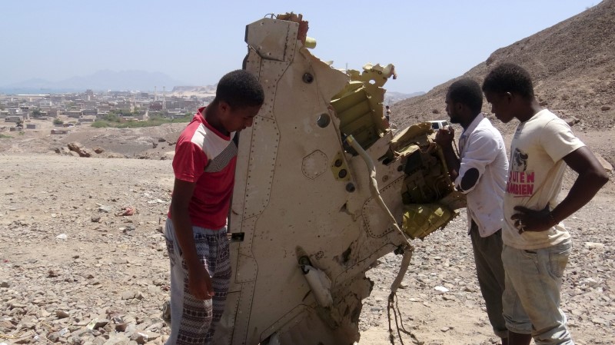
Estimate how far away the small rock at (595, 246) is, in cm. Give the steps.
Opposite edges: (584, 245), (604, 245)
Actual span ≈ 25.5 cm
Span in pixels = 604 - 584 = 20 px
Focal length ≈ 570 px
Depth = focal length · actual span / span in pixels = 570 · 25.5 / 20 = 726.8 cm
